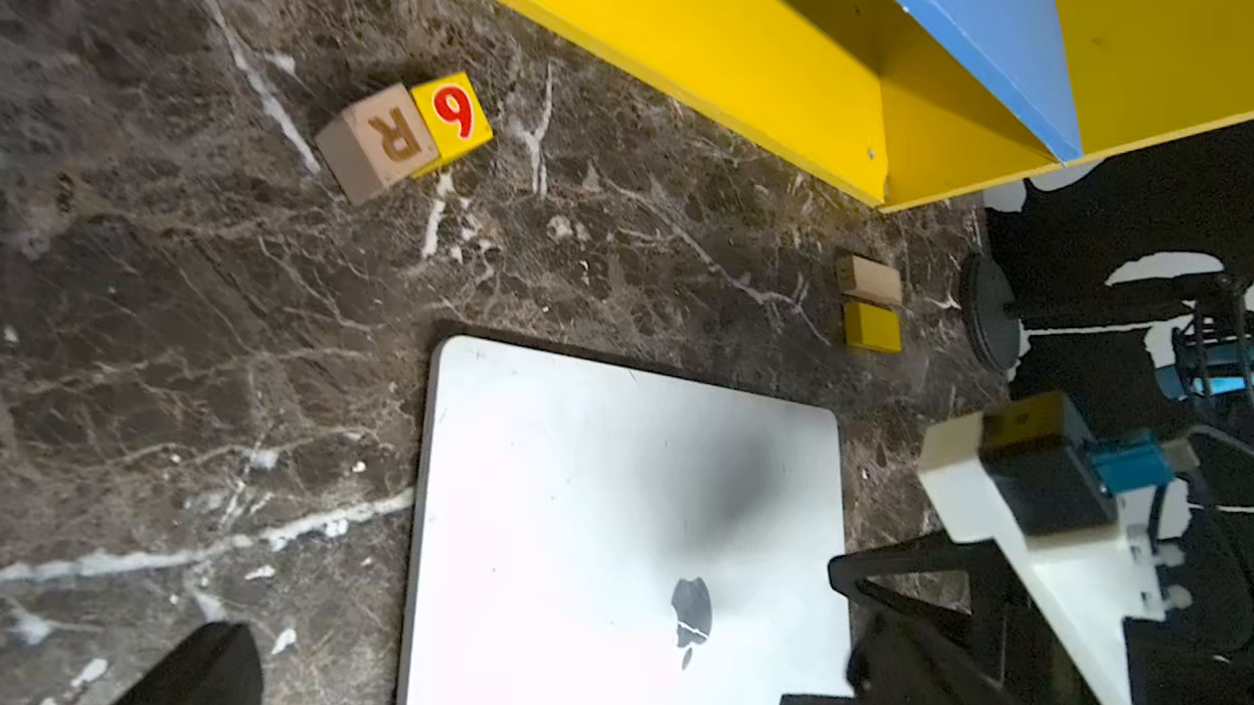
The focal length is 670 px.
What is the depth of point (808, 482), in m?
0.417
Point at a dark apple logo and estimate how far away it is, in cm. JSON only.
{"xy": [690, 601], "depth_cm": 34.0}
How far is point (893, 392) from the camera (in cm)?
53.1
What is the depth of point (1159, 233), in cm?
70.4
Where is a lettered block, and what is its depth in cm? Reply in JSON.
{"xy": [379, 145], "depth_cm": 24.7}
